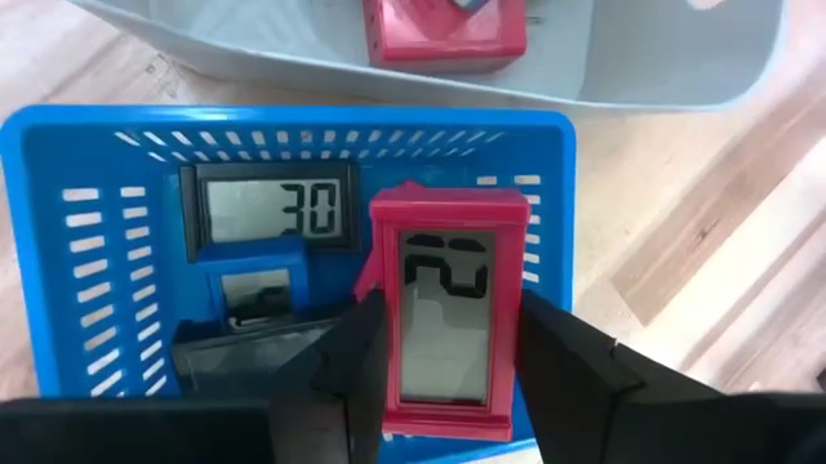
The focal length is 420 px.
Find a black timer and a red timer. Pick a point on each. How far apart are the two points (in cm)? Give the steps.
Black timer: pixel (251, 200), depth ≈ 14.3 cm
Red timer: pixel (448, 231), depth ≈ 9.2 cm
Offset in the image plane ≈ 6.5 cm
Depth offset = 14.3 - 9.2 = 5.1 cm
Distance = sqrt(offset in the image plane^2 + depth offset^2) = sqrt(6.5^2 + 5.1^2) = 8.3 cm
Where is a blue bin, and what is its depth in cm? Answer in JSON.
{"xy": [93, 156], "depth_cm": 11.2}
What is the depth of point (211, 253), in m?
0.14
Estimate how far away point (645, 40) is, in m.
0.16
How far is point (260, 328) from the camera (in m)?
0.14
